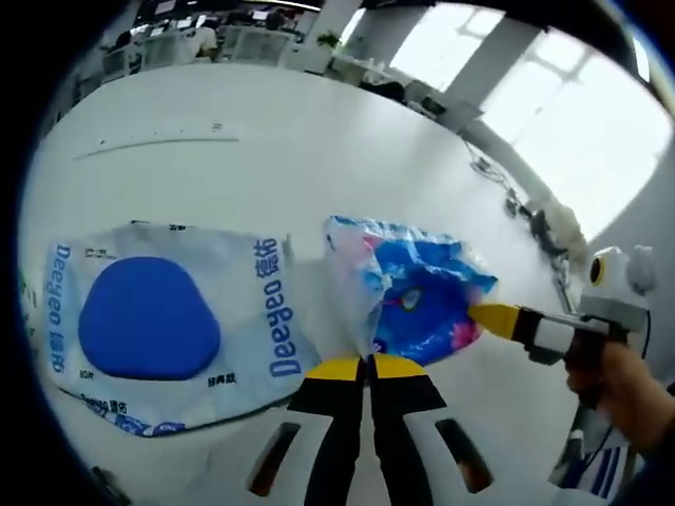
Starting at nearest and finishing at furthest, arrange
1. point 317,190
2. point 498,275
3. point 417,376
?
point 417,376 → point 317,190 → point 498,275

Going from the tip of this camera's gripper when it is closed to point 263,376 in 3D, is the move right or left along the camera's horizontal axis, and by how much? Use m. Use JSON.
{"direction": "left", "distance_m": 0.046}

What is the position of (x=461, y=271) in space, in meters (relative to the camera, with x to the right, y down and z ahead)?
(0.080, 0.009, 0.163)

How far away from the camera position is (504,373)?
187mm

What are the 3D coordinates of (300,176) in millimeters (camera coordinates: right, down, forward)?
(-62, -88, 217)

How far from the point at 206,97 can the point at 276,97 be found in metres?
0.143

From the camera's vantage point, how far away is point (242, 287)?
0.119m

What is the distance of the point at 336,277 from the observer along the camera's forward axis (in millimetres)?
133

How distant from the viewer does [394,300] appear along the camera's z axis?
5.30 inches

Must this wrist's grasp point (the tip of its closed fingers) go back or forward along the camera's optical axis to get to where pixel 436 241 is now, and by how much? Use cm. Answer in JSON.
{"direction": "forward", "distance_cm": 5.6}

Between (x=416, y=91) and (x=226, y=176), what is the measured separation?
2.667 m

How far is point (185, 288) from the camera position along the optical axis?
9.9cm

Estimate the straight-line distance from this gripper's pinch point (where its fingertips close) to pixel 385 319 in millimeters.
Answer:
24

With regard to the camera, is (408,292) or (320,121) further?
(320,121)

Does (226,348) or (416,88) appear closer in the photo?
(226,348)

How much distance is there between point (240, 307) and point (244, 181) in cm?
12.7

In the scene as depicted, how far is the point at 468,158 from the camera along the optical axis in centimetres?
68.1

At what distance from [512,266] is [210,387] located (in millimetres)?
437

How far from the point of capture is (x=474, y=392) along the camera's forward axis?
0.159 m

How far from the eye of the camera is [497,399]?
0.537 ft

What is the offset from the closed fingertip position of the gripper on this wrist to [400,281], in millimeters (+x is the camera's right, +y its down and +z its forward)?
(27, -37, 10)

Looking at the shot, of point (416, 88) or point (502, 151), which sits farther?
point (416, 88)

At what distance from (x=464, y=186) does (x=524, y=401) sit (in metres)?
0.434

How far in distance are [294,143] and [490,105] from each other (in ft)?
8.417

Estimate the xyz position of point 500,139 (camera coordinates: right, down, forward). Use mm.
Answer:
(1419, -1214, 1676)

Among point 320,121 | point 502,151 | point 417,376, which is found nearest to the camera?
point 417,376

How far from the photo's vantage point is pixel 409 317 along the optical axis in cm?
13.9
